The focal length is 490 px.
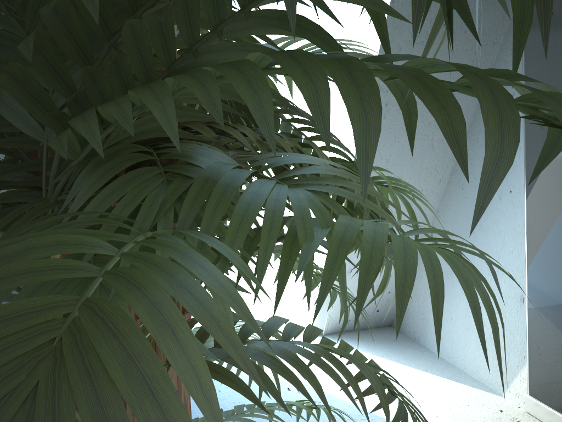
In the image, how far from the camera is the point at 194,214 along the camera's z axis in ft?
0.97

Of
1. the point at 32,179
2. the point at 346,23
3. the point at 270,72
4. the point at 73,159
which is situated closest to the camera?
the point at 270,72

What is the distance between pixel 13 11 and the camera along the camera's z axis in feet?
1.03

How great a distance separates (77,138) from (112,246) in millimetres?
143

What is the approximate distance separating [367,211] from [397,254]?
27cm

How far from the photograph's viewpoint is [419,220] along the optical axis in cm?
212

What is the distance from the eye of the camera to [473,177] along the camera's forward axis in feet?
6.03

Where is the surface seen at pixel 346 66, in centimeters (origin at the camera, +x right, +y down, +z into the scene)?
(3, -6, 19)

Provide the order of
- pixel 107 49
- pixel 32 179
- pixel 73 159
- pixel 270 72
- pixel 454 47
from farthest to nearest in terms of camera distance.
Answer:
pixel 454 47, pixel 32 179, pixel 73 159, pixel 107 49, pixel 270 72

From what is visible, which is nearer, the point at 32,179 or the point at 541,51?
the point at 32,179

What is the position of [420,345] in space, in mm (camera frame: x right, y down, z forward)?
(658, 635, 2302)

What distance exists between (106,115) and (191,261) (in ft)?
0.42

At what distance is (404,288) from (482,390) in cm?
182

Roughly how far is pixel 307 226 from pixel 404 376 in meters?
1.87

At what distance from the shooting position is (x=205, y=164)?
0.34 metres

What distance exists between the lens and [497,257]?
5.68 ft

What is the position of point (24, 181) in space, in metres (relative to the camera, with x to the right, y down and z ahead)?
(-0.23, -0.03, 0.43)

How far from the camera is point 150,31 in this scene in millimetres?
261

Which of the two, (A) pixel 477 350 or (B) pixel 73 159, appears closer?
(B) pixel 73 159

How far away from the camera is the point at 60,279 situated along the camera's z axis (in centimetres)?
29

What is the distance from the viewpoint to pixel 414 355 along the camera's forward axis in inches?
86.0

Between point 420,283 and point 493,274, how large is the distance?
202cm

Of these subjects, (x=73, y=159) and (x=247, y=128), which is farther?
(x=247, y=128)
